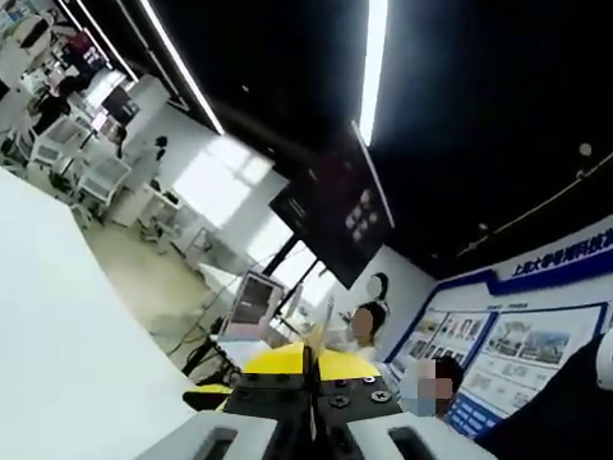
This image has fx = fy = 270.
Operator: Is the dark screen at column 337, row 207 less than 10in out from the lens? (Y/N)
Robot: N.
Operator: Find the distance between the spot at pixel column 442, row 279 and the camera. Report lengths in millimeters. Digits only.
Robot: 4315
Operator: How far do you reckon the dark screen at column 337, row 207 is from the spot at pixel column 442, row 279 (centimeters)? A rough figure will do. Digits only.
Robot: 429
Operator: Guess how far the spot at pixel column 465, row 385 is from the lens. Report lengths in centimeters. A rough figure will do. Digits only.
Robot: 162
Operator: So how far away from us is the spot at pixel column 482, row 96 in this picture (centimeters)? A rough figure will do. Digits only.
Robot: 154
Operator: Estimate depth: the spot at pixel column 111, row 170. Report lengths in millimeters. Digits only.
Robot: 2331
